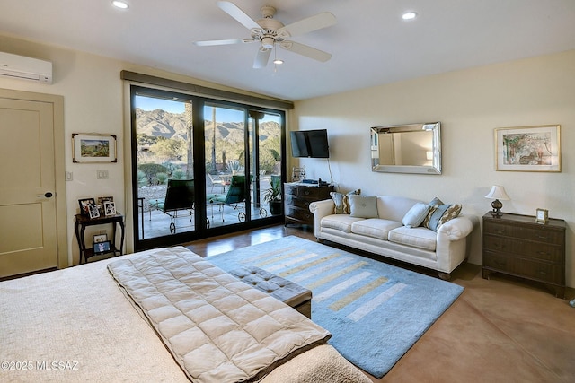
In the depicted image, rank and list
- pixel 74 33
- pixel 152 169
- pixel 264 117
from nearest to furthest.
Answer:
pixel 74 33
pixel 152 169
pixel 264 117

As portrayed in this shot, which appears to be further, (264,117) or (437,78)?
(264,117)

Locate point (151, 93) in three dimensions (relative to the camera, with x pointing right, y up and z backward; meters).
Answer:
(-2.03, 1.46, -4.34)

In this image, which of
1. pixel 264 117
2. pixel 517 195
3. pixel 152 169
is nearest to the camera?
pixel 517 195

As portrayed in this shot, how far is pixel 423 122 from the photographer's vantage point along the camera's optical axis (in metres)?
4.42

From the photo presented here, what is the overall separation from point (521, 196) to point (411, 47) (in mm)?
2264

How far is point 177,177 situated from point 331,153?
9.50 ft

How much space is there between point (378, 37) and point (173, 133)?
3309 mm

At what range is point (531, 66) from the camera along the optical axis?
11.4 ft

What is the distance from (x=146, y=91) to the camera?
429 cm

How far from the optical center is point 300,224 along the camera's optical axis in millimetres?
5977

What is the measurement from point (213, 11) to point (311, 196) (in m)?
3.52

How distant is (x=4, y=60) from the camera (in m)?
3.00

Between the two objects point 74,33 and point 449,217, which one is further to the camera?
point 449,217

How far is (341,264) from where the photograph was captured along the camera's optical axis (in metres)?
3.89

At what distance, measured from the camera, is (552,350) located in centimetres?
215

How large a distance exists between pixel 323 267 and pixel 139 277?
93.6 inches

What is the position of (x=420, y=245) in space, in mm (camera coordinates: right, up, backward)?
(1610, -655, -3545)

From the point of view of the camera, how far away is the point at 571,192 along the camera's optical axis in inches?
128

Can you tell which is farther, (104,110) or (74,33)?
(104,110)

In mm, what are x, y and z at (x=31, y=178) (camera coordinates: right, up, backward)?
(-2997, 147, -3422)

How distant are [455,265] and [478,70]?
2.56 m

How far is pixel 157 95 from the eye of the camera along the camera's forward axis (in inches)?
174
